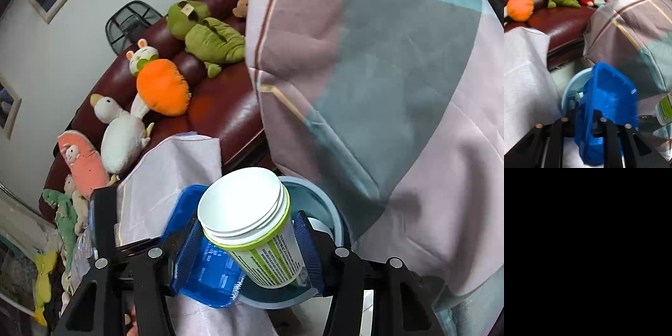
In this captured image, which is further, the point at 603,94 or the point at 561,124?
the point at 603,94

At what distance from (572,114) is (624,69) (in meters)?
0.261

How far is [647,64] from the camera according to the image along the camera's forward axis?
190mm

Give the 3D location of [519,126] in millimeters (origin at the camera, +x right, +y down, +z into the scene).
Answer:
(-128, 82, 97)

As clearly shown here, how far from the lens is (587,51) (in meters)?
0.331

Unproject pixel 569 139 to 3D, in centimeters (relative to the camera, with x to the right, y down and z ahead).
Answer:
(-3.2, 10.2, 12.1)

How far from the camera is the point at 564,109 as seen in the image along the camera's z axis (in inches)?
7.40

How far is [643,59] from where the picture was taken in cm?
19.7

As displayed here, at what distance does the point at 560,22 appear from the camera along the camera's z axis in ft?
1.115

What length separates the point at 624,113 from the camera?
0.500 feet

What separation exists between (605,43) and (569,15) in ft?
1.176

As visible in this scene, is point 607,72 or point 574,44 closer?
point 607,72

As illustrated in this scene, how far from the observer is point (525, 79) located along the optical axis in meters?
0.133

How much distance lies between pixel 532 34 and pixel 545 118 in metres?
0.346

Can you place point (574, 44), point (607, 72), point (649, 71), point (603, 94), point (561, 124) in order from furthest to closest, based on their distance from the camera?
point (574, 44), point (649, 71), point (603, 94), point (607, 72), point (561, 124)

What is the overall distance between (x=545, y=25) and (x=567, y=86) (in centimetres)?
38.1

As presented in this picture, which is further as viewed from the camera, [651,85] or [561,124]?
[651,85]

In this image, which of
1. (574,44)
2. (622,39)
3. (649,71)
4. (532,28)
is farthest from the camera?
(574,44)

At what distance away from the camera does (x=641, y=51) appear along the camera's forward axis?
19.0cm

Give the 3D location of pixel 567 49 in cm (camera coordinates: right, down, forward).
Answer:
(-12.3, -22.0, 47.1)

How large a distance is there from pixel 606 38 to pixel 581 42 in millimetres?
295

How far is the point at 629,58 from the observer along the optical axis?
238 millimetres

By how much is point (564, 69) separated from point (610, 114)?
2.085ft
